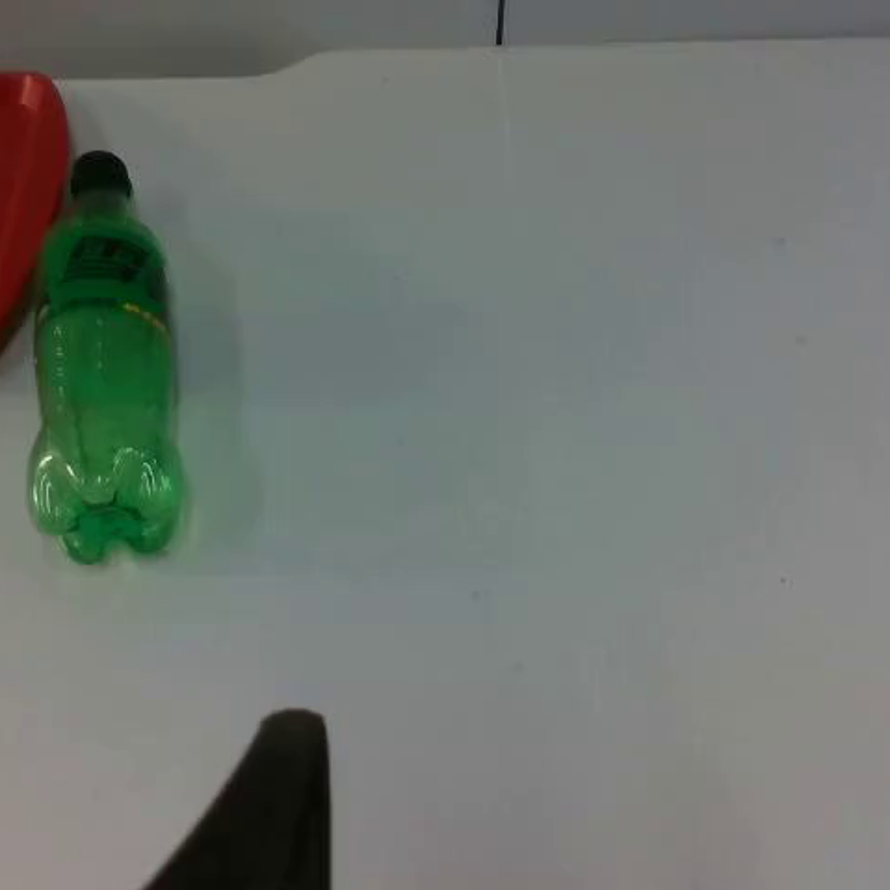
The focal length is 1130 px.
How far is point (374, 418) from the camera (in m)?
0.53
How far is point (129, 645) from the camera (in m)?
0.45
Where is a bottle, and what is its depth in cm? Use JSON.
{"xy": [104, 465], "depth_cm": 44.8}
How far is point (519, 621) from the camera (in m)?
0.45
